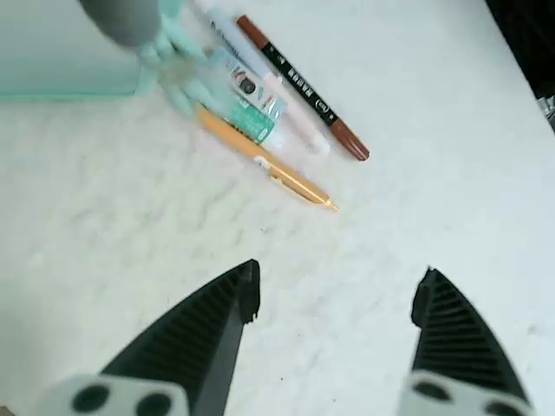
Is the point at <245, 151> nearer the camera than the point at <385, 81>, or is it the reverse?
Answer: the point at <245, 151>
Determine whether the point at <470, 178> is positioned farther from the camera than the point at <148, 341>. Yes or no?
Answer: yes
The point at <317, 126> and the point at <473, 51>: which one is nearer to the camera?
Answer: the point at <317, 126>
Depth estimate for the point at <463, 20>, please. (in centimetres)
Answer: 40.4 cm
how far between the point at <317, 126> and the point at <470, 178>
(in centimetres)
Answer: 18.5 cm
